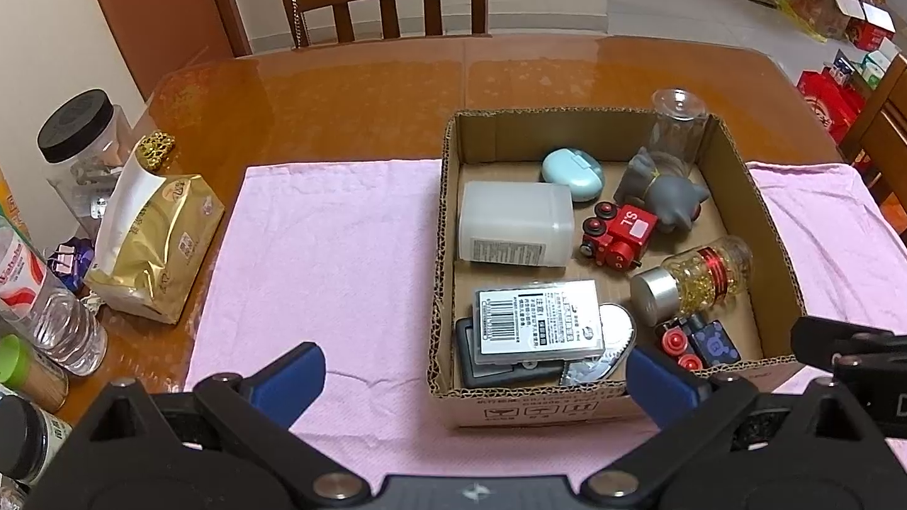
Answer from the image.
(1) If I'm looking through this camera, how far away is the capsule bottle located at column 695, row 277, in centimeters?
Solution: 29.7
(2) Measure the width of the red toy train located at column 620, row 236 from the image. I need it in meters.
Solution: 0.052
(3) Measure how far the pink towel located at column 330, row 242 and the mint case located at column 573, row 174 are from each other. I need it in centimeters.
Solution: 21.7
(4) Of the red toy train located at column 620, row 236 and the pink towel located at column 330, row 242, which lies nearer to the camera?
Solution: red toy train
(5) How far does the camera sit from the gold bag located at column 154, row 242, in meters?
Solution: 0.331
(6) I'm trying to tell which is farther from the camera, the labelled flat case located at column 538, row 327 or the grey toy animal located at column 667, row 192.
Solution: grey toy animal
